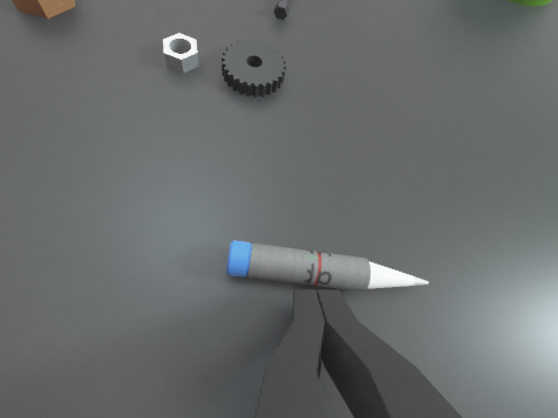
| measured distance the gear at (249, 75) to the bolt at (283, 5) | 7.2 centimeters. |
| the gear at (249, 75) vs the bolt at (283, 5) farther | The bolt. |
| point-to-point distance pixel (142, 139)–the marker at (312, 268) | 11.3 centimeters. |
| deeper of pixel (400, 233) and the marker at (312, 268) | Pixel (400, 233). |
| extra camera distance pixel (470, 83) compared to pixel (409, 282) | 7.9 centimeters. |
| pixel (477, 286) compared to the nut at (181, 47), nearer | Pixel (477, 286). |
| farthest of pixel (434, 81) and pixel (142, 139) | Pixel (434, 81). |
